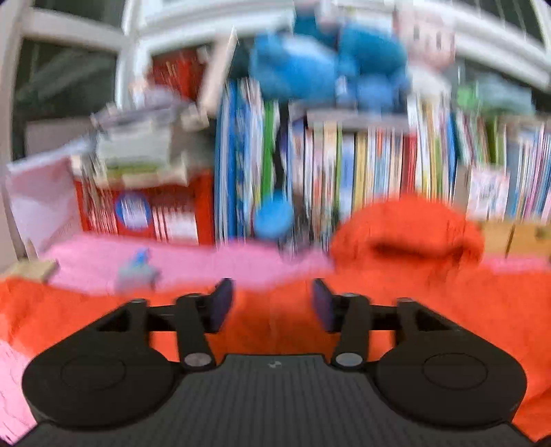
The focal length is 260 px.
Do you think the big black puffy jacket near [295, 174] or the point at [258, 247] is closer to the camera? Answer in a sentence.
I don't see a big black puffy jacket.
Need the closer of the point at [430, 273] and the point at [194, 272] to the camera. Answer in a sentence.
Looking at the point at [430, 273] and the point at [194, 272], what sits nearer the lens is the point at [430, 273].
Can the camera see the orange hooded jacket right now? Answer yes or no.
Yes
